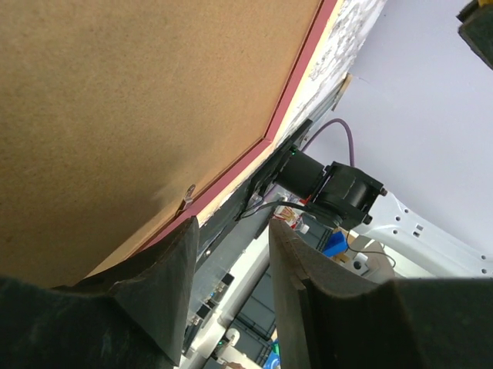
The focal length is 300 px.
Input: Work out how far left or right the brown fibreboard backing board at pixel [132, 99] is from the claw. Answer in cm. Return JSON. Count right as positive.
Output: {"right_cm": -2.5}
